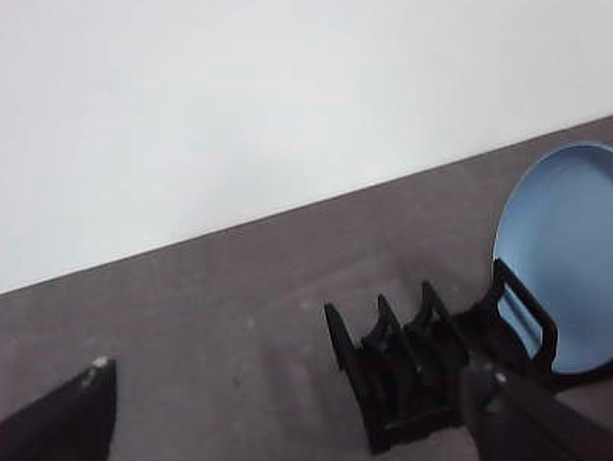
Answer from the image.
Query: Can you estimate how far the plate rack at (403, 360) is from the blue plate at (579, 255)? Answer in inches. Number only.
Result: 7.2
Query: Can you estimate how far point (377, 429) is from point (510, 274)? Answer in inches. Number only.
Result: 7.4
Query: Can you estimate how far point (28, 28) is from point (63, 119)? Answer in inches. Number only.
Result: 4.2
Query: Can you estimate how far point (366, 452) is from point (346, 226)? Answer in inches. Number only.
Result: 13.3
